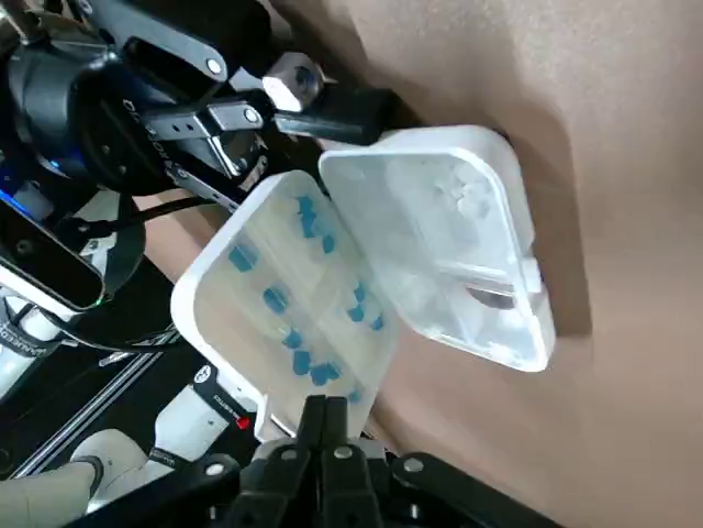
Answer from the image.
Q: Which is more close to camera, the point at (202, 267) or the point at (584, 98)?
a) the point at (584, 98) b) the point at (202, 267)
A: a) the point at (584, 98)
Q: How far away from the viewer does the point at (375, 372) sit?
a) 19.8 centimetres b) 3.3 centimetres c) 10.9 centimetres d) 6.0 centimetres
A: a) 19.8 centimetres
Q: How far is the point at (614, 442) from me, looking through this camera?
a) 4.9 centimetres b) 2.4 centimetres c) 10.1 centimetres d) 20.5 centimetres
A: d) 20.5 centimetres
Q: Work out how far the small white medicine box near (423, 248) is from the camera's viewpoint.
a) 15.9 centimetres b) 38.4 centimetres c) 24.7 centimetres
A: a) 15.9 centimetres
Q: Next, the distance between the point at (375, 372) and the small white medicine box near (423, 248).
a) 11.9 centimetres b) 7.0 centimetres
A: b) 7.0 centimetres
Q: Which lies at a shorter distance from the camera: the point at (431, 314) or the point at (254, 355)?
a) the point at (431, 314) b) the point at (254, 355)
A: b) the point at (254, 355)
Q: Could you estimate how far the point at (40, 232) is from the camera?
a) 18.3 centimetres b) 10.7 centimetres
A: a) 18.3 centimetres
